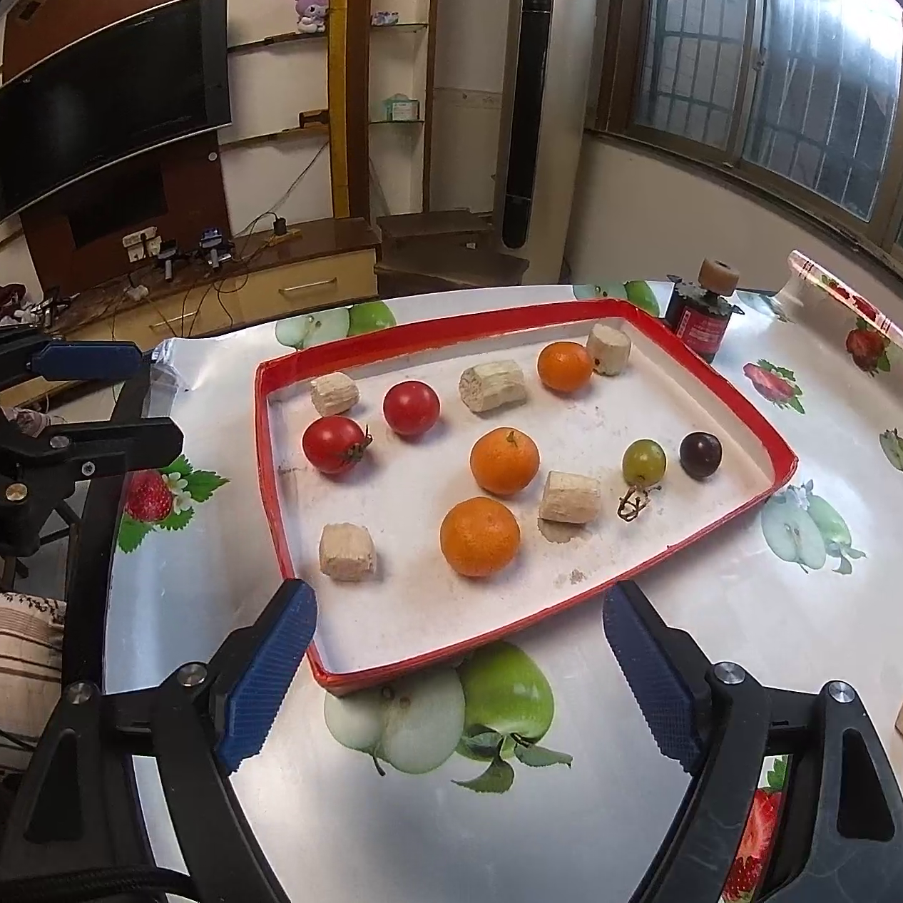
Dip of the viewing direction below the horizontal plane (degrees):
48
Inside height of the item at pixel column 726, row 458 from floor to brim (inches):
1.1
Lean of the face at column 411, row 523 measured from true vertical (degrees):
88
